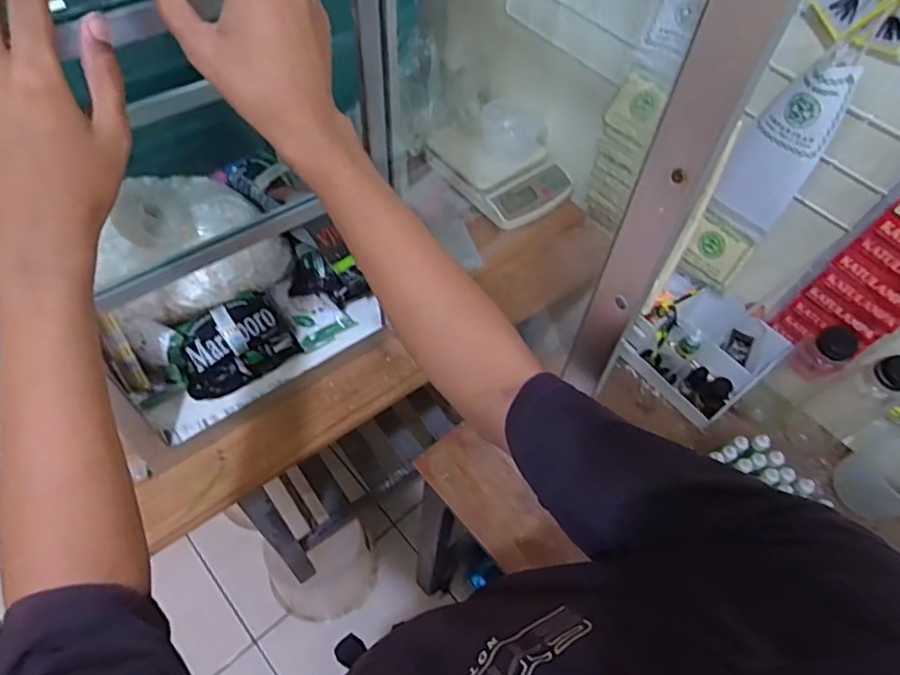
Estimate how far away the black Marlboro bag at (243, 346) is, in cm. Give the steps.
Endpoints: (179, 376), (284, 318)
True size ~ 14.2 cm
Size in pixels = sqrt((284 - 179)**2 + (376 - 318)**2) = 120 px
Focal length ~ 580 px
Distance = focal length * true size / size in pixels = 580 * 14.2 / 120 = 68.6 cm
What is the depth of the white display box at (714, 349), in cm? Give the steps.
Endpoints: (638, 316), (736, 401)
True size ~ 19.3 cm
Size in pixels = sqrt((736 - 638)**2 + (401 - 316)**2) = 130 px
Distance = focal length * true size / size in pixels = 580 * 19.3 / 130 = 86.1 cm
